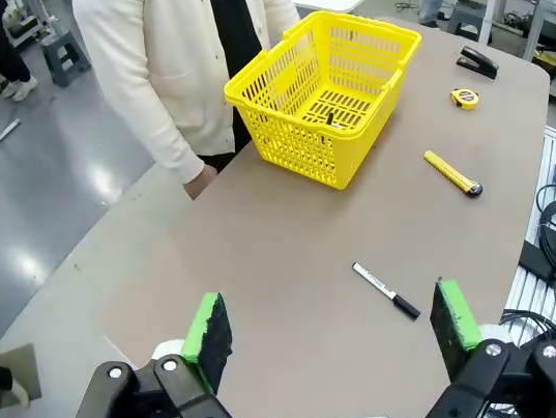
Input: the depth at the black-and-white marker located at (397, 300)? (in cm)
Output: 56.6 cm
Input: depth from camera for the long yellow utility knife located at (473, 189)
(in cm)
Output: 68.3 cm
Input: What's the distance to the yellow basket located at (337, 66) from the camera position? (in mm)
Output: 860 mm
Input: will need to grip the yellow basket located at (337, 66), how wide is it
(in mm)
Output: 291 mm
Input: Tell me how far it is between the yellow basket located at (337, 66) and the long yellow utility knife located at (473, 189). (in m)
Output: 0.422 m
